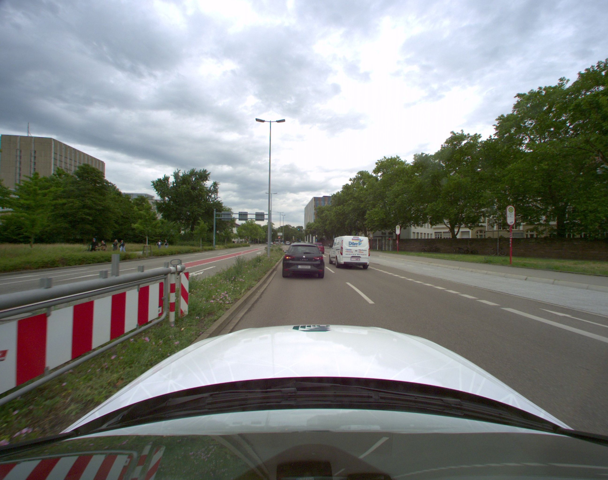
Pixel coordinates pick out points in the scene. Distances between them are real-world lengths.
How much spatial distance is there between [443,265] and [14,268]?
82.0ft

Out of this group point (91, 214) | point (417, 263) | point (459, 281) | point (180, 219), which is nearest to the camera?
point (459, 281)

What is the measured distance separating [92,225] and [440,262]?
4018 cm

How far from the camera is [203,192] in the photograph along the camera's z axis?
50.9 metres

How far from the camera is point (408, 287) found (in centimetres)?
760

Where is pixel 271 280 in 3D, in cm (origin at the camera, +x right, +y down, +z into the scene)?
(-139, 156, 870)

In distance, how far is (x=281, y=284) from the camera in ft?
26.4

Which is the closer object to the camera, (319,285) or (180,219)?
(319,285)

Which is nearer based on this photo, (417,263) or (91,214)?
(417,263)

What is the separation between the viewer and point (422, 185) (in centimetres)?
3243

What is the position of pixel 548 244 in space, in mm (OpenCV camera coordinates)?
(27234, 672, 25802)

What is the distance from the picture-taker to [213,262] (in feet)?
57.8

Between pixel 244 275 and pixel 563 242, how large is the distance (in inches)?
1358

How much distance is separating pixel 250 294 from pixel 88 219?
3391 cm

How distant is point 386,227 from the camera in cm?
5052

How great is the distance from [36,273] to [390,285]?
60.7 feet

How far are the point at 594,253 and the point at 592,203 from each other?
599cm

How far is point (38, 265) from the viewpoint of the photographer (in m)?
13.4

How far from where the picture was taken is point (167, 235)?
142 ft

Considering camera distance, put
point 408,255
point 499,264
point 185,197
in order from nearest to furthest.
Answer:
point 499,264 < point 408,255 < point 185,197

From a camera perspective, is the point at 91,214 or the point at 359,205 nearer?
the point at 91,214

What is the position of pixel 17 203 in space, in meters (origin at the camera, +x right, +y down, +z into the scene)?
(-25.92, -3.10, 20.31)

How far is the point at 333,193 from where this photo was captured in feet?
170
